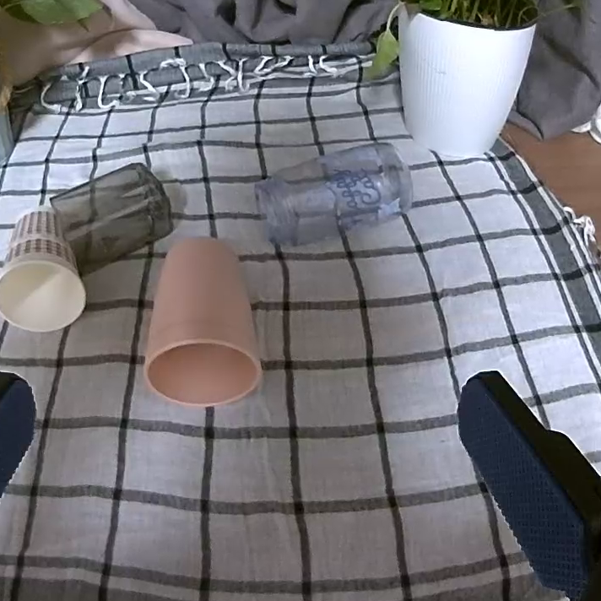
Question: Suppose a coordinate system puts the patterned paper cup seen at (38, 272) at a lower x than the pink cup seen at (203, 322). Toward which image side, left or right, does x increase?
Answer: right

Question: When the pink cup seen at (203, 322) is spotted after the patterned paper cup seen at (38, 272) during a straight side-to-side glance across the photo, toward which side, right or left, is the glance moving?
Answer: right

